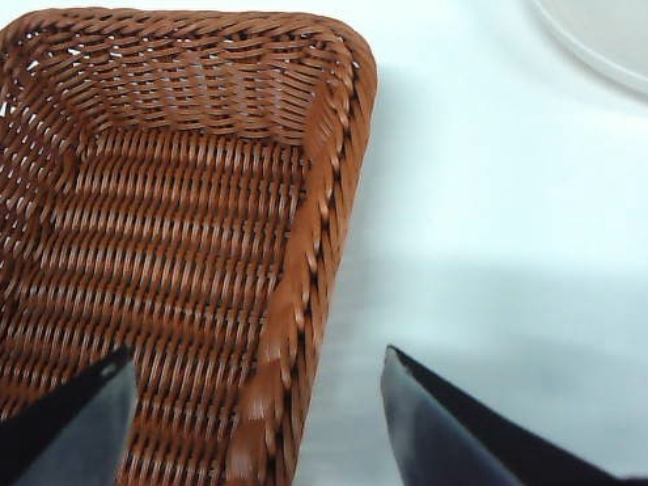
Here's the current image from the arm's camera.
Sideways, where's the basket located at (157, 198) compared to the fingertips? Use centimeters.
5.2 cm to the left to line up with the basket.
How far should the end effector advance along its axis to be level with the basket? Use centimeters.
It's 18.0 cm.
